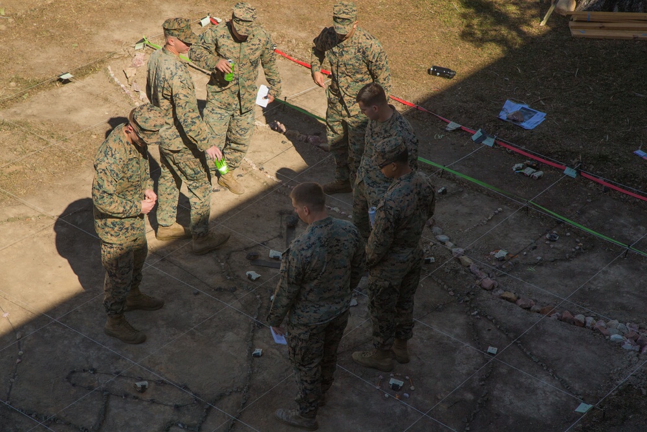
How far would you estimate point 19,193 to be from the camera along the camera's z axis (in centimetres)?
803

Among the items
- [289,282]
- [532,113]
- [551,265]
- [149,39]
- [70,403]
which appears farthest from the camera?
[149,39]

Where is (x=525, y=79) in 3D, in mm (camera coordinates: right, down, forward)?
(3239, -2183, 10594)

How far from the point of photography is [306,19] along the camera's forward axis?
1240cm

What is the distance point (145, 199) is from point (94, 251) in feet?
5.30

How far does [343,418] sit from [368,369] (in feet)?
1.94

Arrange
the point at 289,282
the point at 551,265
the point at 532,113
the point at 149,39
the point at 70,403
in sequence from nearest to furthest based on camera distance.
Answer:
the point at 289,282 < the point at 70,403 < the point at 551,265 < the point at 532,113 < the point at 149,39

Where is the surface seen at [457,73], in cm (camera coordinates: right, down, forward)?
(221, -235, 1087)

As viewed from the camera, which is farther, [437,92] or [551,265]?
[437,92]

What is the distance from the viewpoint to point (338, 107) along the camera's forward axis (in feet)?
26.1

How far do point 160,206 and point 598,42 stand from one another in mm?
8475

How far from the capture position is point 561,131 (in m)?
9.33

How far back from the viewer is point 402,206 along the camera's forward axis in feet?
16.6

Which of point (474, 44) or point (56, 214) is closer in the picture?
point (56, 214)

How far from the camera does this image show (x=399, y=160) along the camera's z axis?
5086 millimetres

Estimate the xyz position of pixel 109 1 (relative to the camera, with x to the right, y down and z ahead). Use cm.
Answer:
(-417, -417, 1283)

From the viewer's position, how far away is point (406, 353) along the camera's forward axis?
5949 millimetres

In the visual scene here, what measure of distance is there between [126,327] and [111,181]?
143 cm

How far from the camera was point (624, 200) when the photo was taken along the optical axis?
322 inches

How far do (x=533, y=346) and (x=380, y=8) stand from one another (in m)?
8.60

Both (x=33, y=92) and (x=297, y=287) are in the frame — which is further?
(x=33, y=92)

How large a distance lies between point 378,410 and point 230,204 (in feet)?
11.5

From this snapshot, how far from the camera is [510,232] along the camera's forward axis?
764 cm
